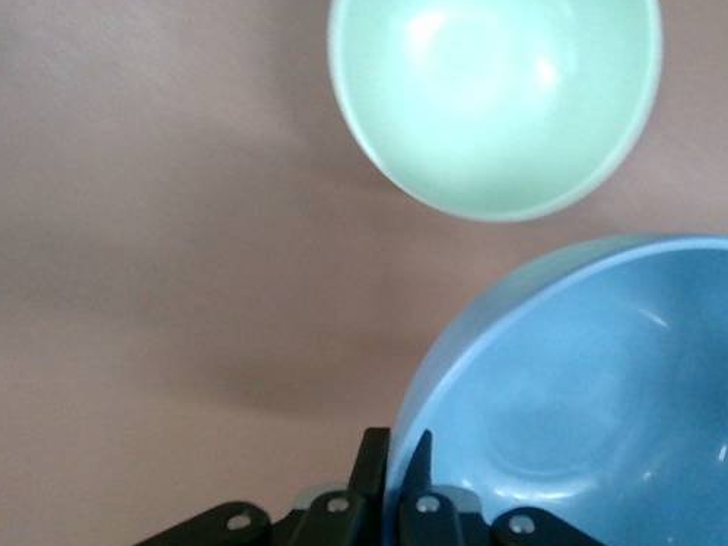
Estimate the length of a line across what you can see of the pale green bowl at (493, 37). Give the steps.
Real size ≈ 13.5 cm
Edge pixels: (330, 66), (660, 66)
Size in the image = 660 - 330 = 330 px
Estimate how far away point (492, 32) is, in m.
0.265
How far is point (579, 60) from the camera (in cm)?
26.1
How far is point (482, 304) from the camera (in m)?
0.139
